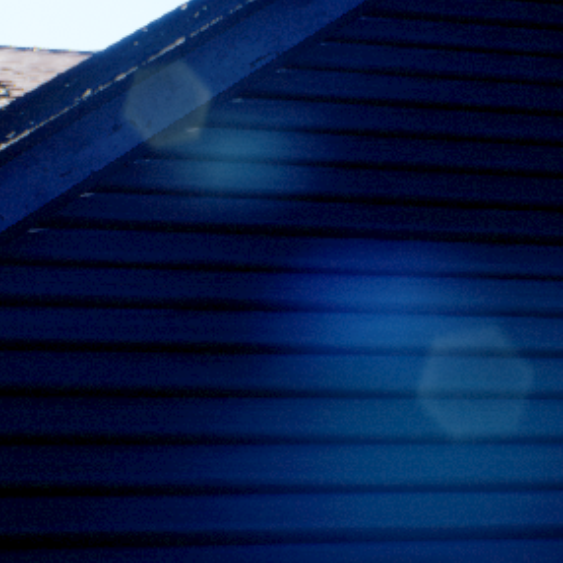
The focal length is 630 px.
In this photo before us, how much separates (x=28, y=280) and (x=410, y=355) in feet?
4.99

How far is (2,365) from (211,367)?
2.50ft

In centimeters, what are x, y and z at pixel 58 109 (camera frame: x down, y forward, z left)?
(-59, 211, 76)

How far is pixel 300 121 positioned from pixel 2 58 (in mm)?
6150

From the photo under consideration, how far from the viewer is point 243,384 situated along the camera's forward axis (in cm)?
245

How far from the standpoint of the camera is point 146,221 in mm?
2567

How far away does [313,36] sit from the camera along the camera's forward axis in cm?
240

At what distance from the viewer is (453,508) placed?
242cm

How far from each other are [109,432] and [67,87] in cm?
124

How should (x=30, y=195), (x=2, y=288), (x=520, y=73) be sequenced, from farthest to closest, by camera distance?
(x=520, y=73) > (x=2, y=288) > (x=30, y=195)

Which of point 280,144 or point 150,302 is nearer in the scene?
point 150,302

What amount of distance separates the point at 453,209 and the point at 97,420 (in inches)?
65.8

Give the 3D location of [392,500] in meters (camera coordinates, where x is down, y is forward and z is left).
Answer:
(0.80, 2.41, -0.41)

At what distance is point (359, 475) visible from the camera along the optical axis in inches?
95.1

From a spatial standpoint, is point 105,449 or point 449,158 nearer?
point 105,449

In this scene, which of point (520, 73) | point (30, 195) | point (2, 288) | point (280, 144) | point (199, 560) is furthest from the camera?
point (520, 73)

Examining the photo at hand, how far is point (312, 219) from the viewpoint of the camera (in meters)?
2.64

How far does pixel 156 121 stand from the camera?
2.23 metres

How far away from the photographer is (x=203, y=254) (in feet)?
8.40

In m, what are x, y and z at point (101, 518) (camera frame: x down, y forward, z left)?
(0.81, 2.31, 0.63)

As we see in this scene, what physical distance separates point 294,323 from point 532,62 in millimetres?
1733

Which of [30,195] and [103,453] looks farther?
[103,453]

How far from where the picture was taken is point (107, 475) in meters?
2.34
